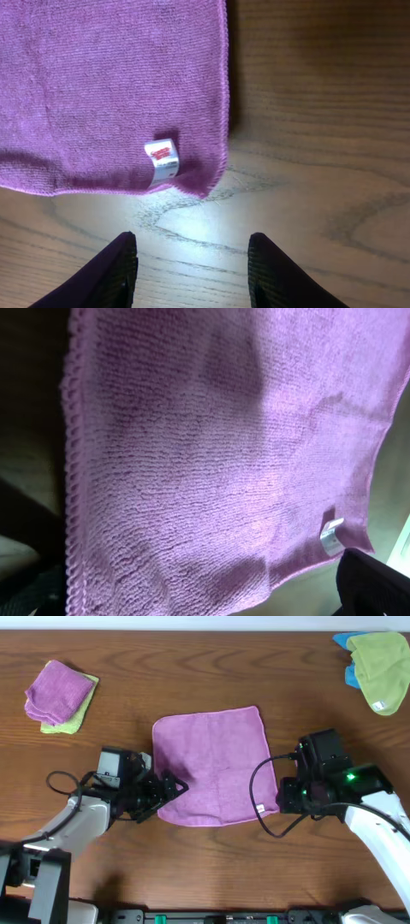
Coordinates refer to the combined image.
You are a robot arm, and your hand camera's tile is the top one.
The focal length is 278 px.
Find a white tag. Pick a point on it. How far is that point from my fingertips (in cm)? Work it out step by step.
Where the fingertips would meet: pixel (190, 255), depth ~ 9.5 cm
White tag: pixel (163, 160), depth ~ 19.4 cm
Ahead = object depth - fingertip depth = 19.4 - 9.5 = 9.9 cm
Right of the fingertips ~ -1.9 cm
Down from the fingertips ~ -3.0 cm
Total distance = sqrt(ahead**2 + right**2 + down**2) = sqrt(9.9**2 + (-1.9)**2 + (-3.0)**2) = 10.5 cm
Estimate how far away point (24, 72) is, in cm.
21.1
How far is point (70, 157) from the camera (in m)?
0.222
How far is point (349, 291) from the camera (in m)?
0.200
